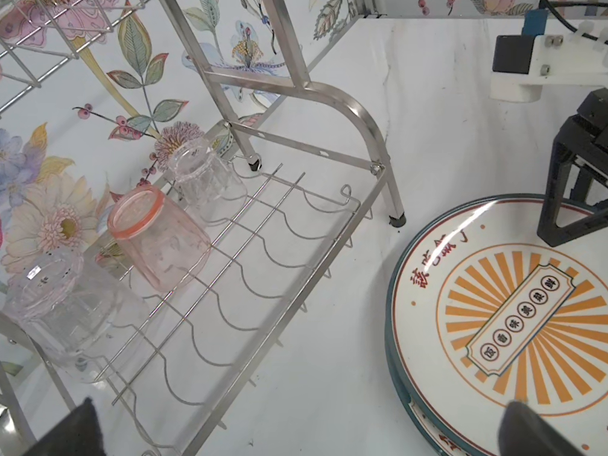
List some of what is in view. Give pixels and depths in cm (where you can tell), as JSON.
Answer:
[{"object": "dish rack", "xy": [311, 96], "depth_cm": 36.0}, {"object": "pink glass", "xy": [157, 234]}]

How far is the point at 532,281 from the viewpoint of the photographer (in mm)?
328

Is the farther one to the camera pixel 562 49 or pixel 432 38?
pixel 432 38

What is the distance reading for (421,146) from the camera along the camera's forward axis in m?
0.486

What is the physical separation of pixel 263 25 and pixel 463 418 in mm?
600

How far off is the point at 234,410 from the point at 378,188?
0.729 feet

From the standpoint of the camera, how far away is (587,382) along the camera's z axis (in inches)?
10.99

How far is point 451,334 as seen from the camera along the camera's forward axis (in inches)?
12.88

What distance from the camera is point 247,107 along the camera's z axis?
2.212 ft

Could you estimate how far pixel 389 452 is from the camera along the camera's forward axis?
12.25 inches

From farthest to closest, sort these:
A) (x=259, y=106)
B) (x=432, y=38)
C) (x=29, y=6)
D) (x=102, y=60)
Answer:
1. (x=259, y=106)
2. (x=432, y=38)
3. (x=102, y=60)
4. (x=29, y=6)

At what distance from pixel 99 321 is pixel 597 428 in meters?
0.367

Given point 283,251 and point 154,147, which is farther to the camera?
point 154,147

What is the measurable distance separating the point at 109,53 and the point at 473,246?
1.548ft

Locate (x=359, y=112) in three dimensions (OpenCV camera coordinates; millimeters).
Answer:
(47, -93, 340)

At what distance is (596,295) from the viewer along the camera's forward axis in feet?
1.000

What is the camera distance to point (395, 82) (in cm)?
58.2

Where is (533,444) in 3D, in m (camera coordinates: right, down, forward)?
(0.046, 0.040, 0.085)
